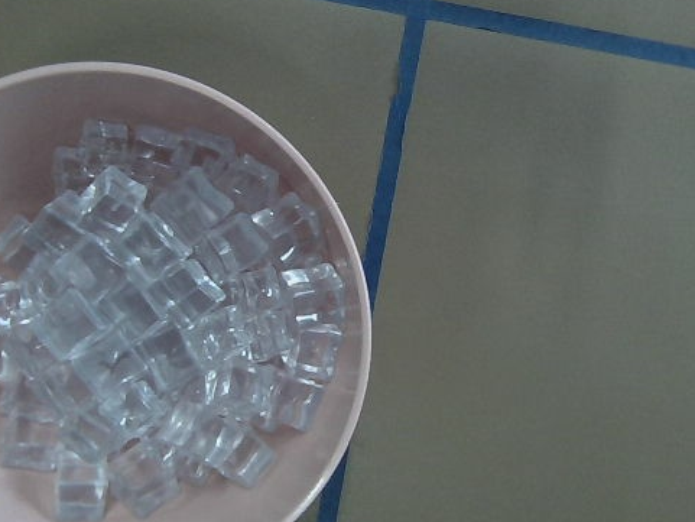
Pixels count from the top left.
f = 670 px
Can you see whether pixel (441, 454) or pixel (101, 245) is farther from the camera? Answer in a sentence.
Answer: I'd go with pixel (441, 454).
Estimate, in the real 3D scene, the distance from pixel (583, 276) to pixel (581, 479). Tell me briefly.
Answer: Approximately 4.2 in.
What's the distance from my viewpoint to pixel (434, 19)? Answer in a sentence.
Answer: The depth is 13.3 in.
